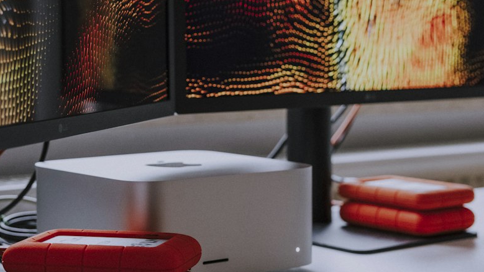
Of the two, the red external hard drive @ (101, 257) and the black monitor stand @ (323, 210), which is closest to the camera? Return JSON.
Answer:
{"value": "red external hard drive"}
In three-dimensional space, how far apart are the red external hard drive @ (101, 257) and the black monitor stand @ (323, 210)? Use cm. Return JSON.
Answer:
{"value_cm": 38.8}
